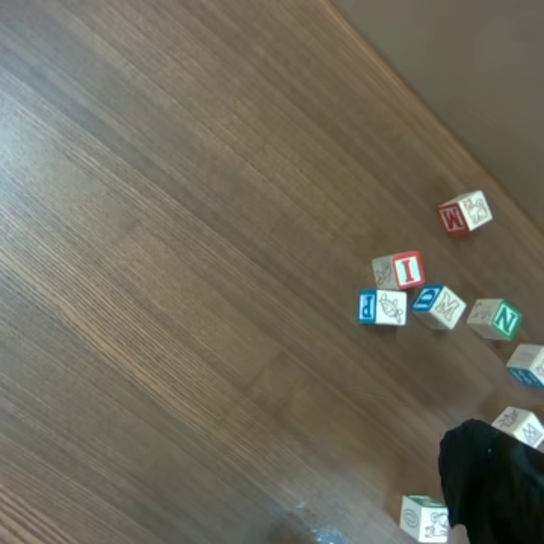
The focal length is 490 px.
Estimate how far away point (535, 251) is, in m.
0.519
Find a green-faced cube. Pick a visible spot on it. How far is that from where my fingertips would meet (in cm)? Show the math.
Where the fingertips would meet: pixel (215, 447), depth ≈ 9.5 cm
Green-faced cube: pixel (494, 319), depth ≈ 46.0 cm
Ahead = object depth - fingertip depth = 46.0 - 9.5 = 36.5 cm
Right of the fingertips ≈ 26.0 cm
Down from the fingertips ≈ 1.0 cm
Total distance = √(ahead² + right² + down²) = √(36.5² + 26.0² + 1.0²) = 44.8 cm
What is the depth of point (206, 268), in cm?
42.0
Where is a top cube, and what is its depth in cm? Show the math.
Pixel: (464, 212)
Edge pixels: (457, 197), (473, 229)
Apparent size = √((473 - 457)² + (229 - 197)²) = 36 px
Physical size ≈ 3.4 cm
Depth = focal length · physical size / apparent size = 490 · 3.4 / 36 = 46.3 cm
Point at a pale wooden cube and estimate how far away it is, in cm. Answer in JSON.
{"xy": [517, 422], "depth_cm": 46.9}
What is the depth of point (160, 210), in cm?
41.4
